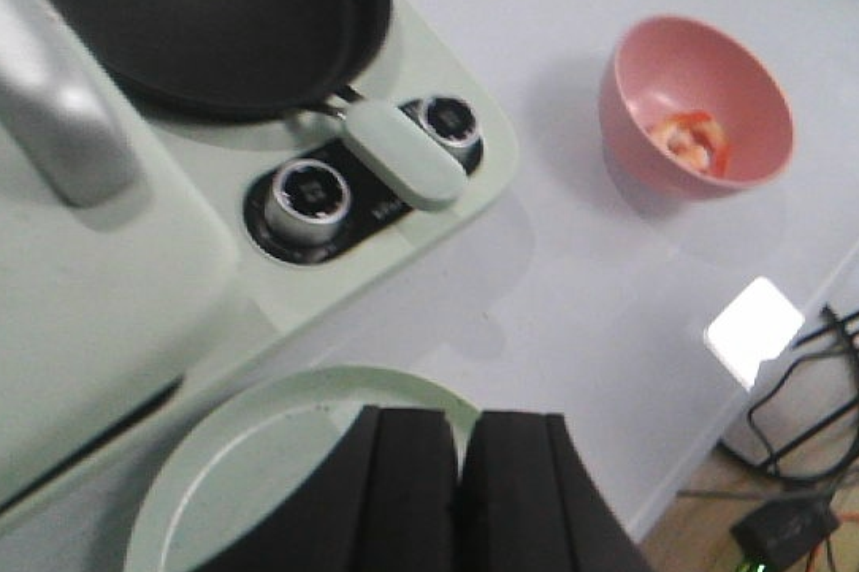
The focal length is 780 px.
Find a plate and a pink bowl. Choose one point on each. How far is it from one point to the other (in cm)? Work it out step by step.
Plate: pixel (252, 450), depth ≈ 34.7 cm
Pink bowl: pixel (675, 64), depth ≈ 53.4 cm
Gap in the image plane ≈ 32.9 cm
Depth gap = 53.4 − 34.7 = 18.7 cm
Total distance = √(gap in the image plane² + depth gap²) = √(32.9² + 18.7²) = 37.8 cm
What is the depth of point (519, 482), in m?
0.10
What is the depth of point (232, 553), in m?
0.08
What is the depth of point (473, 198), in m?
0.39
